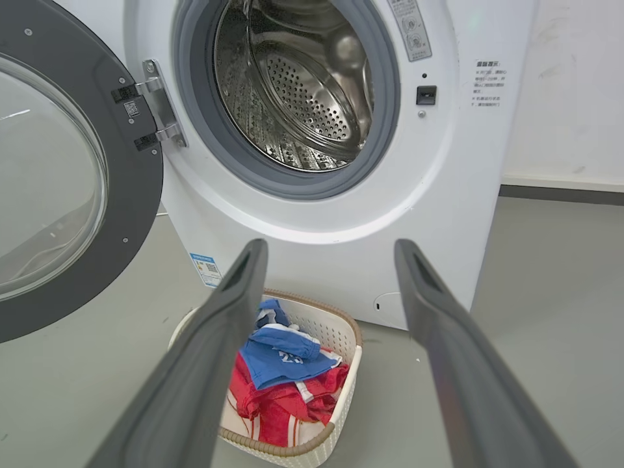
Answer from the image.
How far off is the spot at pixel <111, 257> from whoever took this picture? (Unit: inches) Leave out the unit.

20.6

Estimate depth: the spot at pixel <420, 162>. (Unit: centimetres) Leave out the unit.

42.9

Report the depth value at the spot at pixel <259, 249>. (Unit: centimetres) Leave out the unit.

10.4

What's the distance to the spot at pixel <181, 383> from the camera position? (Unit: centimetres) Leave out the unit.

6.5

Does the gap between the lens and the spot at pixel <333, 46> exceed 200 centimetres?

no

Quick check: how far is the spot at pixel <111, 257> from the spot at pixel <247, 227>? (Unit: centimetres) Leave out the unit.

22.6

